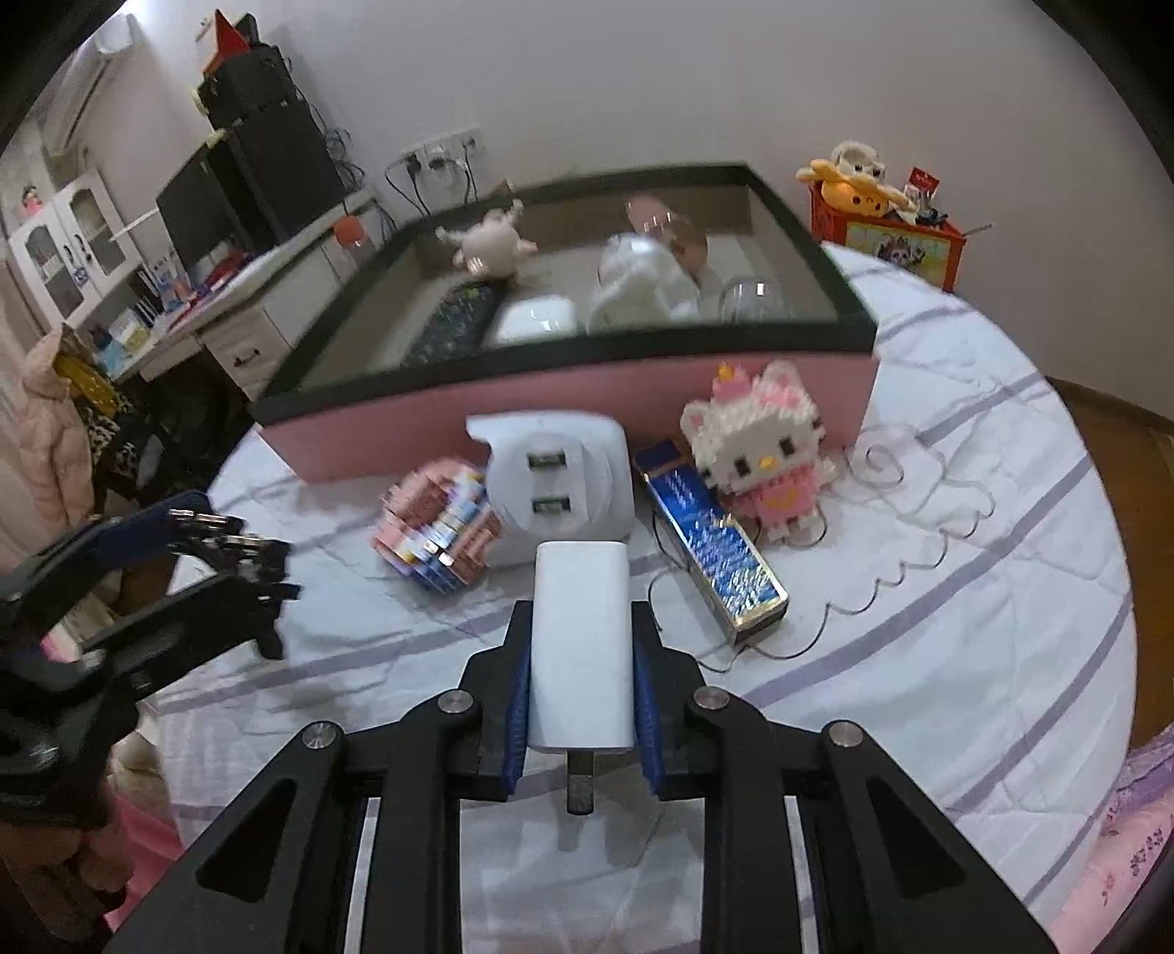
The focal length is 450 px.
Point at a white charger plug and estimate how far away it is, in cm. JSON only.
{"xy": [582, 652], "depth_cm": 9.2}
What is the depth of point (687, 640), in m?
0.135
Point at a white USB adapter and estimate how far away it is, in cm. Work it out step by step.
Location: (557, 478)
Endpoints: (487, 491), (629, 469)
Apparent size = sqrt((629 - 487)**2 + (491 - 469)**2) = 144 px
True size ~ 4.3 cm
Distance from the camera = focal length * true size / apparent size = 450 * 4.3 / 144 = 13.4 cm
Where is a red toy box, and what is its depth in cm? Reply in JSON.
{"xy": [894, 235], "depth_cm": 61.5}
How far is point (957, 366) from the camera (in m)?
0.167
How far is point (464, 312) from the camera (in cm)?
25.2
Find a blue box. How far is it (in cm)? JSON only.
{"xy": [712, 551], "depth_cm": 13.7}
